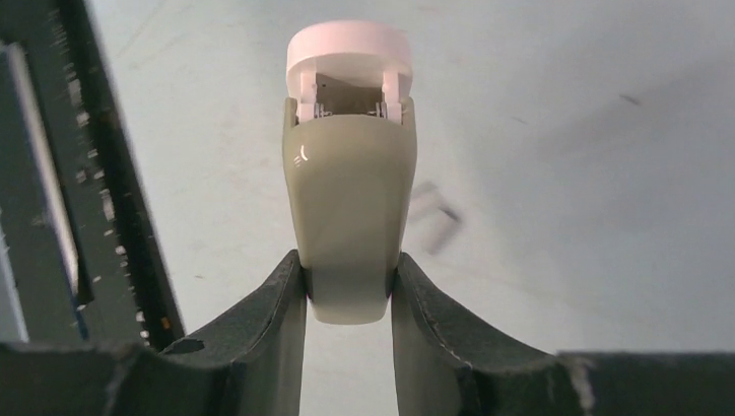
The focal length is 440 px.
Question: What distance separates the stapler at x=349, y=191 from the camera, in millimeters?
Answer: 93 mm

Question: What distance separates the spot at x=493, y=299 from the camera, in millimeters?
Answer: 253 mm

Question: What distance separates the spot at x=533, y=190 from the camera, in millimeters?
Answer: 247 mm

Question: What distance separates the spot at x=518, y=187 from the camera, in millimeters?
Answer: 249 mm

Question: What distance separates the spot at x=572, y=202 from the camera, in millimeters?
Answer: 241 mm

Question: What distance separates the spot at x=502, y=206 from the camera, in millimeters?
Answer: 252 mm

